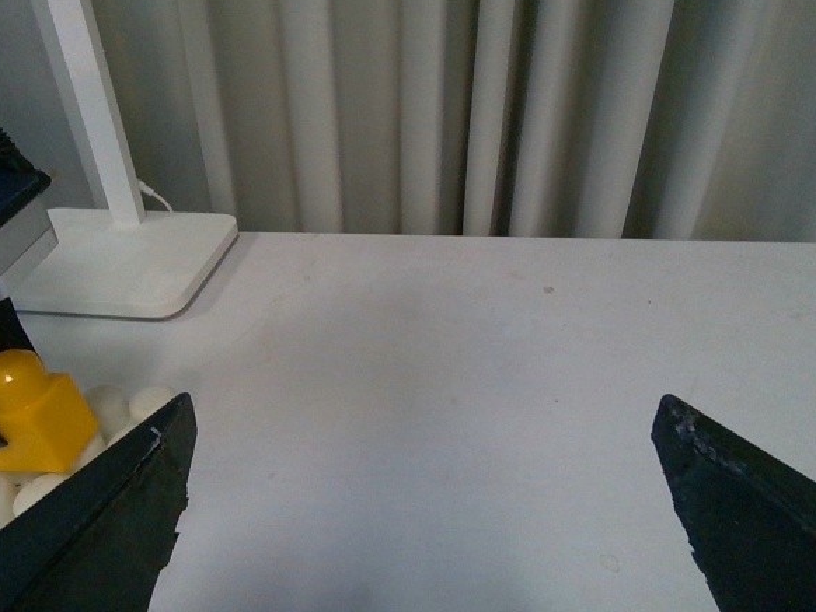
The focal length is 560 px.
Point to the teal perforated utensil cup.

I can't find the teal perforated utensil cup in this picture.

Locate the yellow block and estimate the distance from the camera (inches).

(10, 409), 9.3in

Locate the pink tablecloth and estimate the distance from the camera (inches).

This image doesn't seem to have a pink tablecloth in it.

